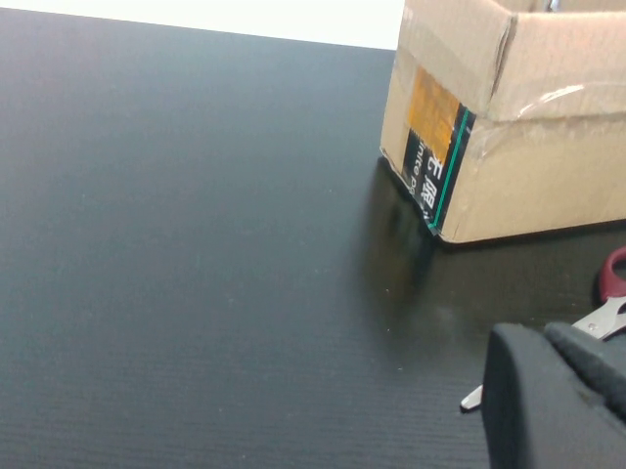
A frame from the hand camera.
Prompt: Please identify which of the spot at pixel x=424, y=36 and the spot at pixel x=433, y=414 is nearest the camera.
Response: The spot at pixel x=433, y=414.

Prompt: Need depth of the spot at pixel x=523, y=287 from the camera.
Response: Around 324 millimetres.

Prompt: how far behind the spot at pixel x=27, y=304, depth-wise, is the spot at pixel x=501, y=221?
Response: Around 66 millimetres.

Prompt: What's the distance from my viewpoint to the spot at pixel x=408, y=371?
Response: Around 271 millimetres.

